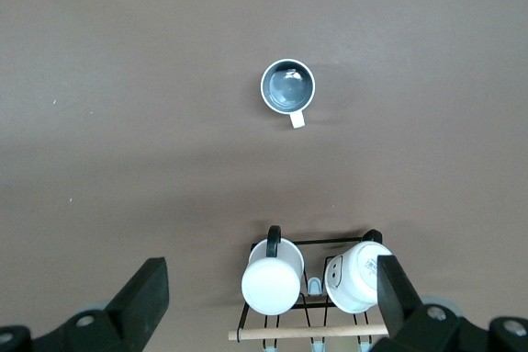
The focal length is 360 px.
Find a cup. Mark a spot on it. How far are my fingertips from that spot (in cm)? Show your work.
Where the fingertips would meet: at (272, 262), depth ≈ 16.4 cm
Cup: at (286, 81), depth ≈ 59.7 cm
Forward = object depth - fingertip depth = 59.7 - 16.4 = 43.3 cm
Right of the fingertips ≈ -0.5 cm
Down from the fingertips ≈ -14.6 cm
Total distance = sqrt(forward^2 + right^2 + down^2) = sqrt(43.3^2 + (-0.5)^2 + (-14.6)^2) = 45.7 cm
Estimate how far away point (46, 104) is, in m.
0.642
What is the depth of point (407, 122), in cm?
62.8
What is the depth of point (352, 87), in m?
0.623
